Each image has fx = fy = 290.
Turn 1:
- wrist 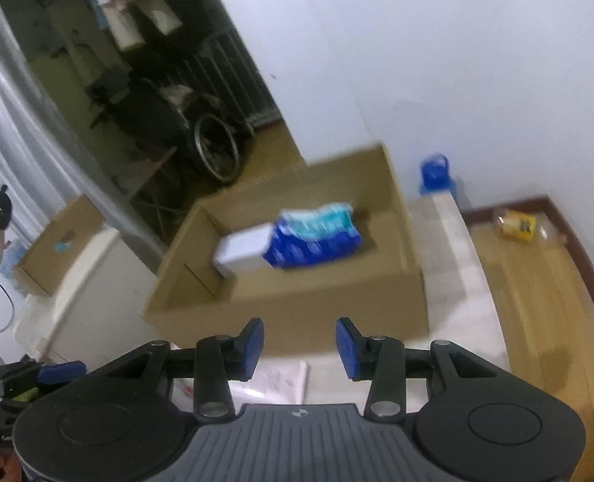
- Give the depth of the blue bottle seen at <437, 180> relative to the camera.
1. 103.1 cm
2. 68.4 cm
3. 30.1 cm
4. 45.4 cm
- 2
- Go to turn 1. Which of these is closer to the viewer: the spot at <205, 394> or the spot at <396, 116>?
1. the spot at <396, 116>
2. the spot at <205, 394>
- 2
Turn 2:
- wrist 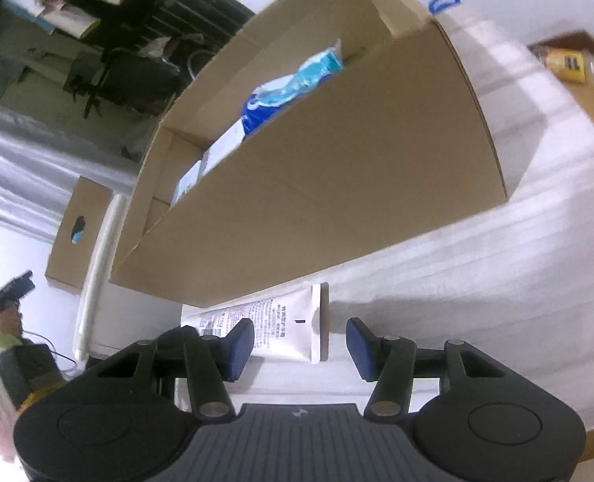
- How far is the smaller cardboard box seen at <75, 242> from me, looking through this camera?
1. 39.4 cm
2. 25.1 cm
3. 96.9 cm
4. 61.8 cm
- 4
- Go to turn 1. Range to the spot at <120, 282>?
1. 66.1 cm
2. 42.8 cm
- 1
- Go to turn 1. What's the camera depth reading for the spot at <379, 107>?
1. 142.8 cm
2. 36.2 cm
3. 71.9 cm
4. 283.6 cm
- 3
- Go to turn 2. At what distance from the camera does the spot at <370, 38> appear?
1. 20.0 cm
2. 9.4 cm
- 1
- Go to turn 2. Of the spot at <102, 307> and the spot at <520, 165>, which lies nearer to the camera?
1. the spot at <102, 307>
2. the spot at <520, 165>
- 2
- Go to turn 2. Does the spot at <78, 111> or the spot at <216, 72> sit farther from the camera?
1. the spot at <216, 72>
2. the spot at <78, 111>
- 2
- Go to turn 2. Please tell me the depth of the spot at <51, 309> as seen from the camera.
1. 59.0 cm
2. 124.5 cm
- 2
